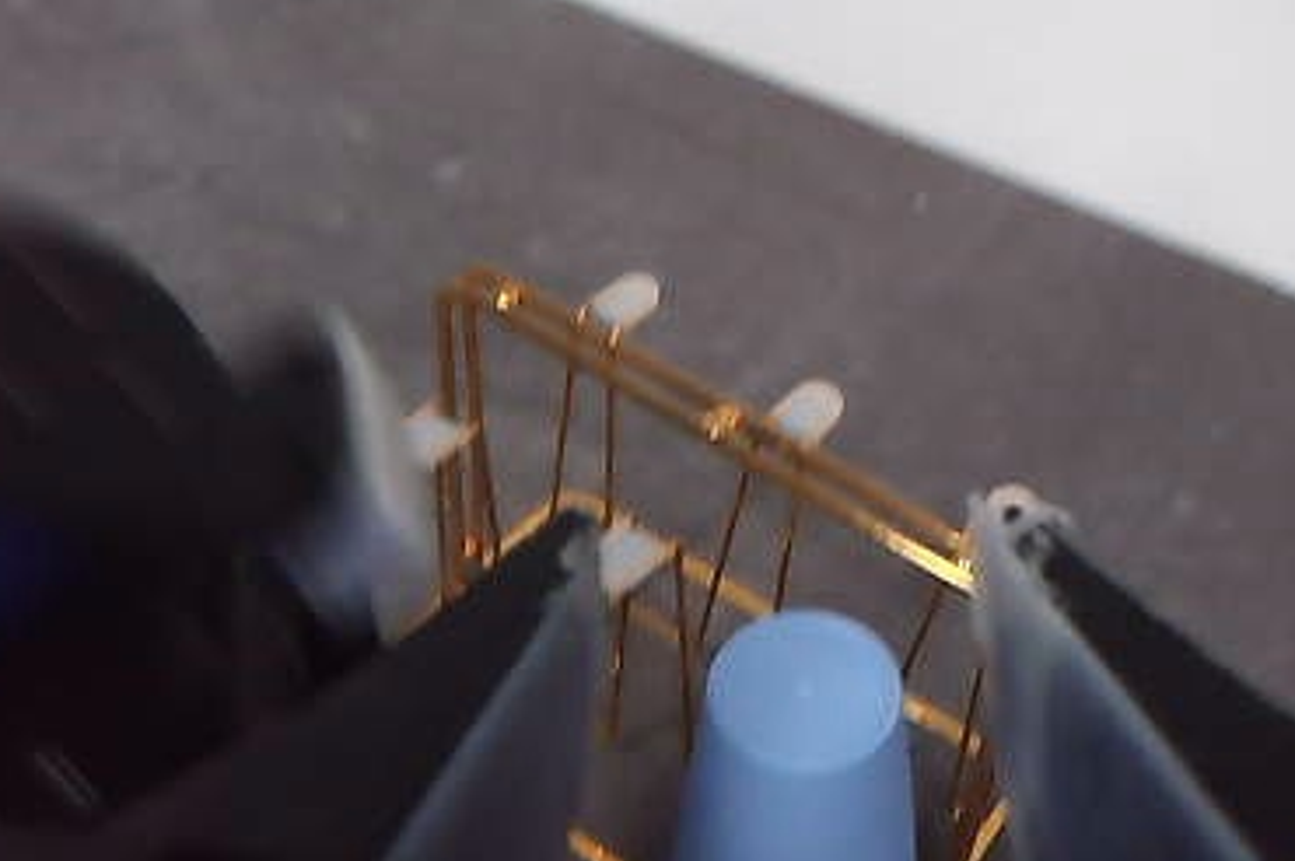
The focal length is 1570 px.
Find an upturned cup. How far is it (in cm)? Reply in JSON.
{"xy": [796, 806], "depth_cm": 43.3}
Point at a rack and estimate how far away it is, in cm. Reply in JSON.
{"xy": [719, 428], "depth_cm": 48.7}
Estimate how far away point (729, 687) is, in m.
0.447
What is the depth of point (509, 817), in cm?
9.8
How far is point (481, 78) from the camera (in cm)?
90.4
